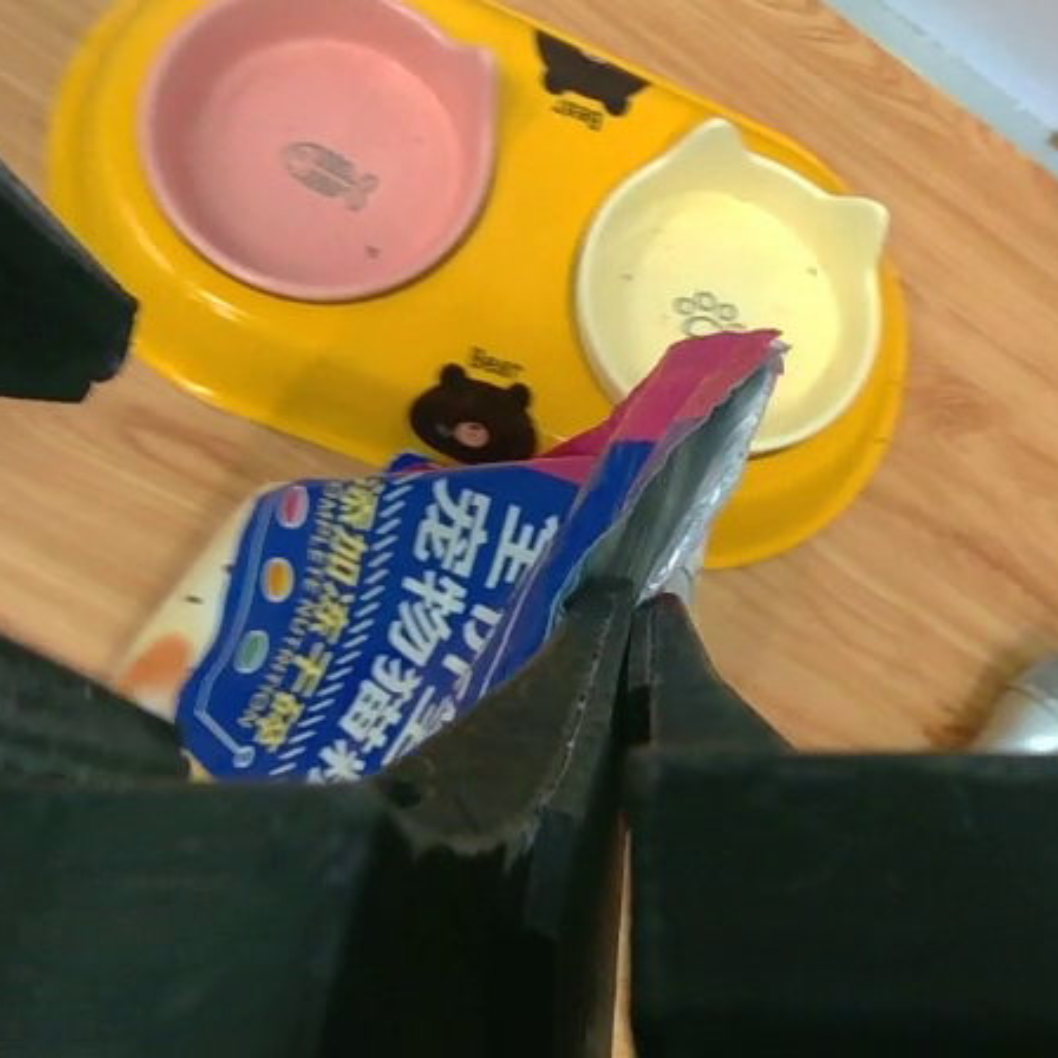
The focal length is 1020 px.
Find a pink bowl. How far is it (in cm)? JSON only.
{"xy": [319, 107], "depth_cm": 41.1}
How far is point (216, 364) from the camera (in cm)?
39.2
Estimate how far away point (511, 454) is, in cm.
40.3
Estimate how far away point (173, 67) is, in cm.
37.6
